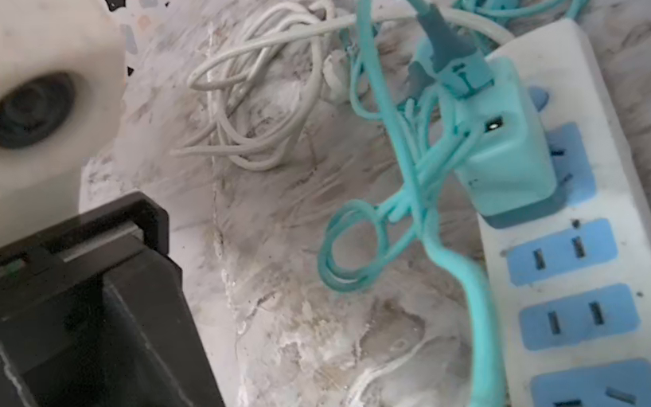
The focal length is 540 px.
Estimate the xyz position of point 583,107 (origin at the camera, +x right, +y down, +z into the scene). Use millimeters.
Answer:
(94, -32, 243)

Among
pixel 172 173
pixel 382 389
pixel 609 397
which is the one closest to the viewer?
pixel 609 397

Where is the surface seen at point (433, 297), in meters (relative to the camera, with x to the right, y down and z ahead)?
(0.048, 0.043, 0.275)

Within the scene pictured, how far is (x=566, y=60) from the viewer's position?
257 mm

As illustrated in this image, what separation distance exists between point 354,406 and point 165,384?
0.540ft

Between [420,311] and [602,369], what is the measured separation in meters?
0.090

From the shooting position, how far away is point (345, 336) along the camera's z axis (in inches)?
11.58

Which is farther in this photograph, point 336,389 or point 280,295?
point 280,295

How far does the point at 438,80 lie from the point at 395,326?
4.62 inches

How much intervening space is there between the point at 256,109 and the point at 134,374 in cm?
33.1

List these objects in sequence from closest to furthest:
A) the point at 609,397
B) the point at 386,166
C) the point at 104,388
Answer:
1. the point at 104,388
2. the point at 609,397
3. the point at 386,166

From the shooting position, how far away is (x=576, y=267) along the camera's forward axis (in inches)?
8.48

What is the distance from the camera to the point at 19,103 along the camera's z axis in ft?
0.265

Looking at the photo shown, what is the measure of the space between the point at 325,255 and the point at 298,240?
65 millimetres

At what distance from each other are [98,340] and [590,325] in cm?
16.2

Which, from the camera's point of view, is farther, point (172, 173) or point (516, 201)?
point (172, 173)

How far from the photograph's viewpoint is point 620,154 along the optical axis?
0.229 m

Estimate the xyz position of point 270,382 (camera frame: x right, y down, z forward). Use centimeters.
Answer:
(-3.4, 9.9, 31.0)

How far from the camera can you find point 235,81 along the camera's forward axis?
464mm

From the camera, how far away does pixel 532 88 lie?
0.849 ft

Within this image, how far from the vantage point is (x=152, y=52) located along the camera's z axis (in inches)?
26.38

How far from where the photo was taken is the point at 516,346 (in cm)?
21.4

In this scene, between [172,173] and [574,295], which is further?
[172,173]
